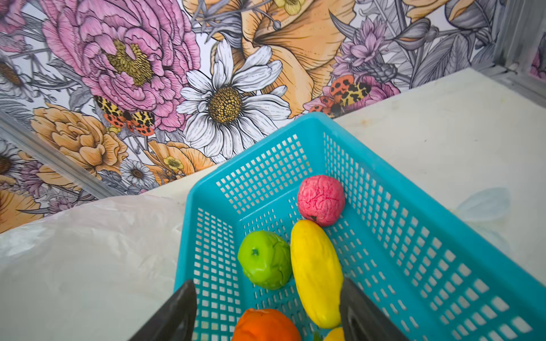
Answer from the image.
Question: Is the green fruit at (x=264, y=251) at a distance of less than 29 cm from the tips of the gripper fingers?
Answer: yes

Question: What lateral offset do the fingertips have to make up to be aligned with the yellow oblong fruit at (x=313, y=256)? No need to be exact. Answer in a sentence.
Answer: Seen from the wrist camera, the yellow oblong fruit at (x=313, y=256) is offset from the fingertips by 5 cm right.

Question: The yellow oblong fruit at (x=313, y=256): how far in front of the fingers, along the direction the hand points? No need to be exact. Answer in a sentence.
Answer: Ignoring sideways offset, the yellow oblong fruit at (x=313, y=256) is ahead of the fingertips along the gripper's axis by 9 cm.

